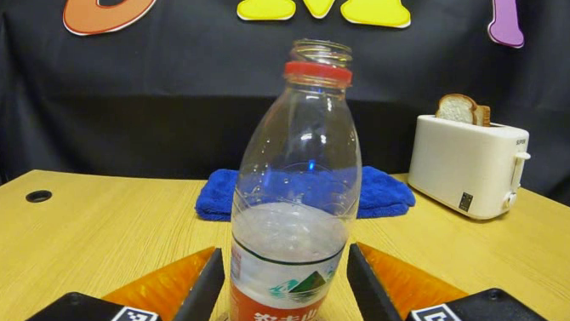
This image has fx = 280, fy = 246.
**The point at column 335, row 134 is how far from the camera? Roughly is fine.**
11cm

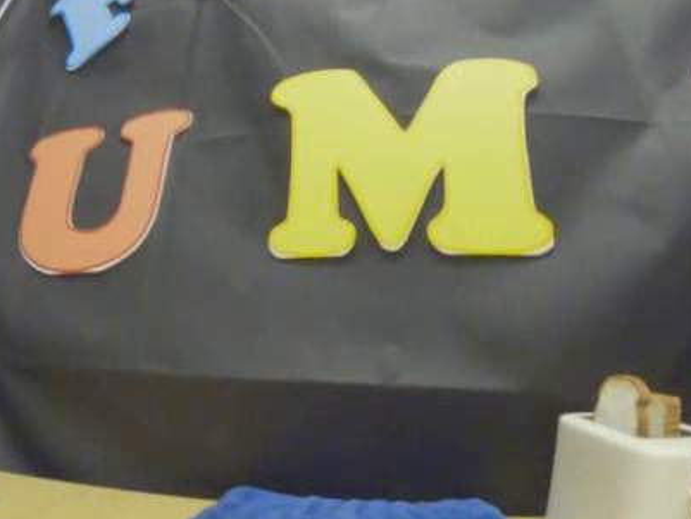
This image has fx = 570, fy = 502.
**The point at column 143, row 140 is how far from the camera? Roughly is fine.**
84cm

